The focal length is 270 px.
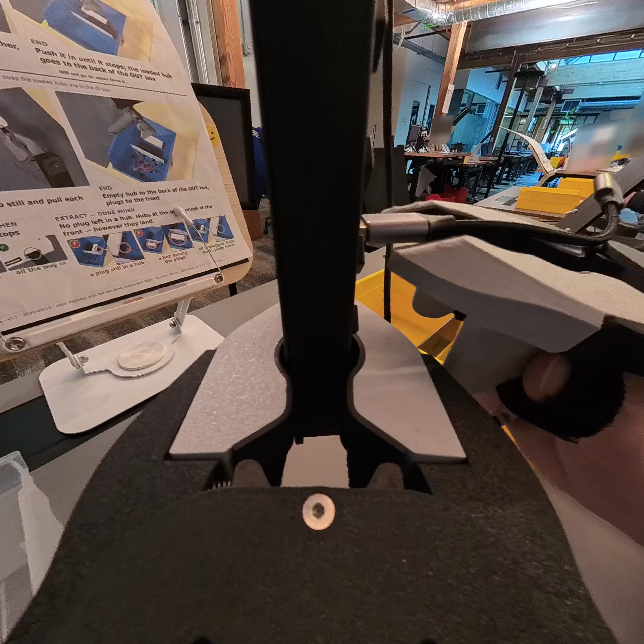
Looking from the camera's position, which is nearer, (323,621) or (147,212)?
(323,621)

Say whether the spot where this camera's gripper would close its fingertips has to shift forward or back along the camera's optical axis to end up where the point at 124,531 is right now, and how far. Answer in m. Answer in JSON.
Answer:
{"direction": "back", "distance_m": 0.095}

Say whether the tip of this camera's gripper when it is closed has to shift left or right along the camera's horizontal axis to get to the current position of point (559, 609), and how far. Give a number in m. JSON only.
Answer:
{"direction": "right", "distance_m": 0.036}

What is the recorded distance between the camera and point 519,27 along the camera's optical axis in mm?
4212

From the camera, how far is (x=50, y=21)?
0.815ft

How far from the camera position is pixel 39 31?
0.794 feet

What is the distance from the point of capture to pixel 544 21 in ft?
13.227

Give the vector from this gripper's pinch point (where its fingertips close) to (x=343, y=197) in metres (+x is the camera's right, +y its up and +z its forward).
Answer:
(0.006, 0.019, -0.084)

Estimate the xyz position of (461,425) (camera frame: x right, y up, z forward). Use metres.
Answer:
(0.036, -0.027, 0.070)

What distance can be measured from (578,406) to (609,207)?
0.104m

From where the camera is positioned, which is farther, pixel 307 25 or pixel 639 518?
pixel 639 518

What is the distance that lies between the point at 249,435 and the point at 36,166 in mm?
339

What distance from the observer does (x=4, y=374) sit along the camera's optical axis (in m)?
1.335

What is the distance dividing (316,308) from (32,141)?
13.35 inches

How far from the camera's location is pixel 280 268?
0.069 meters

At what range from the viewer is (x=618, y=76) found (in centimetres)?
459.8

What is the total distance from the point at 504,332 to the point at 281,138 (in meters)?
0.077

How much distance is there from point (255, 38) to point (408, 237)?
0.215 feet

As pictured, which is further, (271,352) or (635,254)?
(635,254)

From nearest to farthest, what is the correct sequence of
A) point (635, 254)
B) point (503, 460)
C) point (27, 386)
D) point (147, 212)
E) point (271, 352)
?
point (503, 460)
point (271, 352)
point (635, 254)
point (147, 212)
point (27, 386)

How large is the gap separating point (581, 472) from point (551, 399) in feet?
0.180

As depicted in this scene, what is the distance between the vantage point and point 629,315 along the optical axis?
71 millimetres

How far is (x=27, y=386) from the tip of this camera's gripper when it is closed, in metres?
0.469

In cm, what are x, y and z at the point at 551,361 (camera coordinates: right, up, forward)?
(7.5, -1.3, 8.8)

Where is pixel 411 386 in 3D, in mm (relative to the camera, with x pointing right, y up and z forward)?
(27, -19, 81)

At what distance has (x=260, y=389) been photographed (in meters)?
0.079

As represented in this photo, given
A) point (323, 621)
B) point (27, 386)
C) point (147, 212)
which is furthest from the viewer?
point (27, 386)
